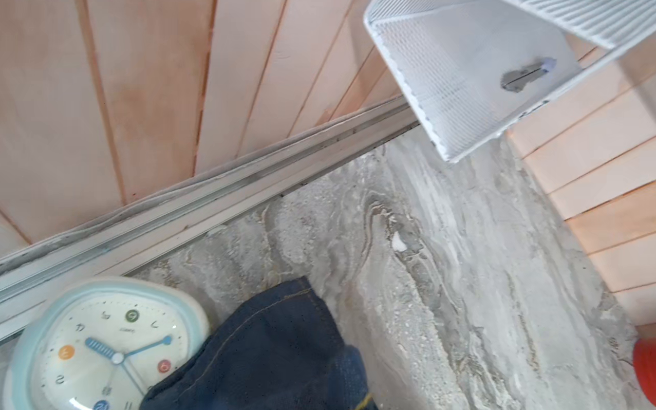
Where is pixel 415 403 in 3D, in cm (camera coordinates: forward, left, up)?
(30.8, -8.4, -17.7)

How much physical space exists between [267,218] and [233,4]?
163 mm

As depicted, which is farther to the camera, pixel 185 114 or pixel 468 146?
pixel 185 114

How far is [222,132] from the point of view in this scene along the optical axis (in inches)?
13.08

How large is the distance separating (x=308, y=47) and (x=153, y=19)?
13.2 centimetres

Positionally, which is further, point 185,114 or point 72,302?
point 185,114

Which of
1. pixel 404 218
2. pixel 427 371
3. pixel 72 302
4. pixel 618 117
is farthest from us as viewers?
pixel 618 117

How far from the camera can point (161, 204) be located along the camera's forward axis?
34.5cm

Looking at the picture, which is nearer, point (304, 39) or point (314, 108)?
point (304, 39)

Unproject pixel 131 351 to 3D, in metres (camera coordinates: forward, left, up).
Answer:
(0.222, 0.125, -0.089)

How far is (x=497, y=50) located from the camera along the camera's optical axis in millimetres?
348

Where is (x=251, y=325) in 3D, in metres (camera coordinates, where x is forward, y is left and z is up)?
(0.264, 0.058, -0.088)

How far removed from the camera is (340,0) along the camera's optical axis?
10.89 inches

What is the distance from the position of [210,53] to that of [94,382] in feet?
0.674

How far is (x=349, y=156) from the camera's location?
404 mm

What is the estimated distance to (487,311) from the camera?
38.7 cm

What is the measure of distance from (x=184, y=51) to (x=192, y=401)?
204 mm

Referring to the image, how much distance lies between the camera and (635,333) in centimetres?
48.7

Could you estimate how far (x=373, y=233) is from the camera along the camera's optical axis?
368 mm

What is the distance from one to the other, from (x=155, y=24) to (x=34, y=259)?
21.5 centimetres

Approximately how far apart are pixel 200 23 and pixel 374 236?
0.769 feet

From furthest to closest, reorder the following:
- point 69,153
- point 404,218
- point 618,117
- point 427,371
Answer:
point 618,117
point 404,218
point 427,371
point 69,153

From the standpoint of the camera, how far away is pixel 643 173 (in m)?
0.458
